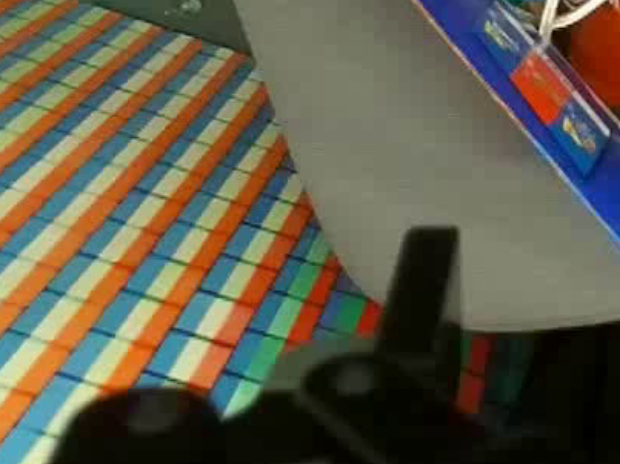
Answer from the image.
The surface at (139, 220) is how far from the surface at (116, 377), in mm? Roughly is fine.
165
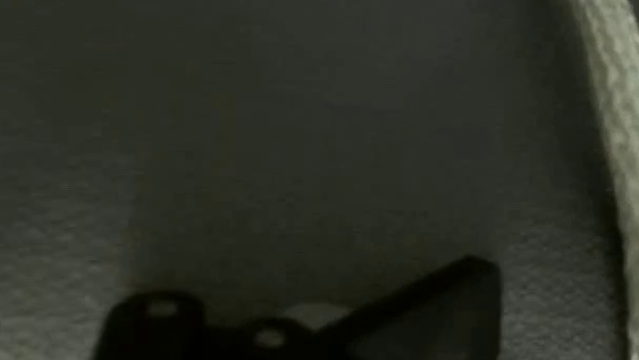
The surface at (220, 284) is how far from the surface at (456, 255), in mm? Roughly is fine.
45
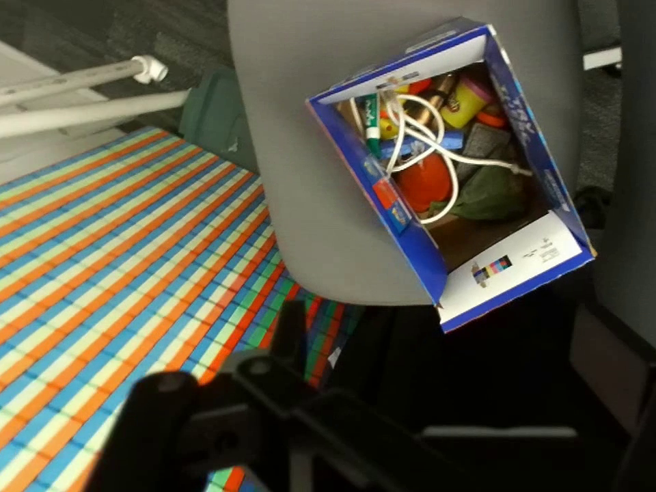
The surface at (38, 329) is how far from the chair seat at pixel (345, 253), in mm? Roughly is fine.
398
